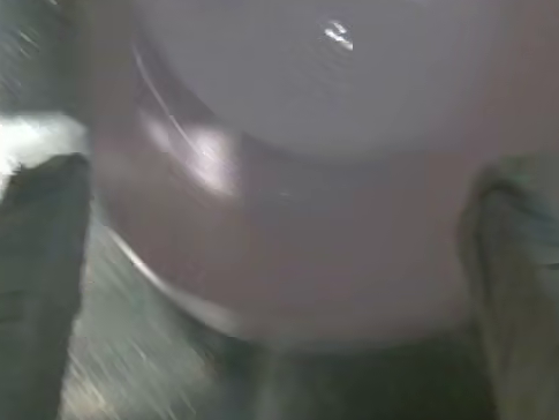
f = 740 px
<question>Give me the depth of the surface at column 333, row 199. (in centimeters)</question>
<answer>20.3cm</answer>
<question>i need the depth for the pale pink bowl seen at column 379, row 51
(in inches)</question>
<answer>7.5in</answer>
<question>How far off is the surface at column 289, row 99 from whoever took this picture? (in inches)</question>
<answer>7.5in</answer>
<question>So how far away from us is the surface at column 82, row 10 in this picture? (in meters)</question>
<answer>0.169m</answer>
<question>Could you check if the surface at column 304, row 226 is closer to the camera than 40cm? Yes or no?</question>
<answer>Yes</answer>
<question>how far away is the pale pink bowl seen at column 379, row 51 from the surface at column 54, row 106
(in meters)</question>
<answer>0.082m</answer>
